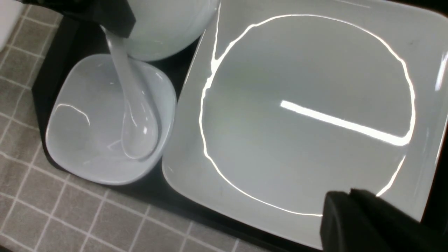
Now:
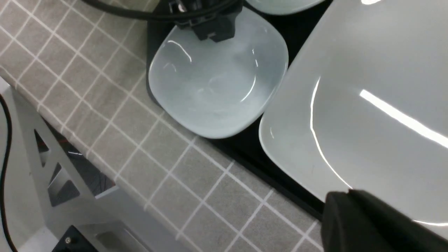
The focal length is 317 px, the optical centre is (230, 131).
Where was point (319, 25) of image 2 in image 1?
[195, 62]
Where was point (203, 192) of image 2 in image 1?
[127, 244]
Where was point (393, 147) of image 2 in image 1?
[284, 153]
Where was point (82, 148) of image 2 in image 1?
out of view
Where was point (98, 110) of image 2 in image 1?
[1, 190]
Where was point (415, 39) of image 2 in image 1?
[278, 58]
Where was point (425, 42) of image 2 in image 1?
[287, 58]
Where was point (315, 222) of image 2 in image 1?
[237, 241]
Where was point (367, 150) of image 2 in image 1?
[264, 162]
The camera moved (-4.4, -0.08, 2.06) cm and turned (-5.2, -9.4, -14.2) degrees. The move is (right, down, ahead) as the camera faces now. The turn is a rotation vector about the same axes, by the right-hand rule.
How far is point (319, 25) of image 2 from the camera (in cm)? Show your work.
In image 1: (195, 62)
Lens distortion: small
With the camera's turn undone = (195, 62) rotated by (5.2, 9.4, 14.2) degrees = (269, 31)
Parallax in x = 269 - 319 = -50 px
Pixels from centre = 269 - 230 = 39 px
Depth = (focal length × move right - pixels from centre × move ahead) / parallax = (317 × (-4.4) - 39 × 2.06) / (-50) = (-1394.8 - 80.34) / (-50) = -1475.14 / (-50) = 29.5 cm
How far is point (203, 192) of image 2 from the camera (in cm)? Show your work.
In image 1: (127, 244)
Lens distortion: small
With the camera's turn undone = (127, 244) rotated by (5.2, 9.4, 14.2) degrees = (164, 188)
Parallax in x = 164 - 203 = -39 px
Pixels from centre = 164 - 230 = -66 px
Depth = (focal length × move right - pixels from centre × move ahead) / parallax = (317 × (-4.4) - (-66) × 2.06) / (-39) = (-1394.8 - (-135.96)) / (-39) = -1258.84 / (-39) = 32.3 cm
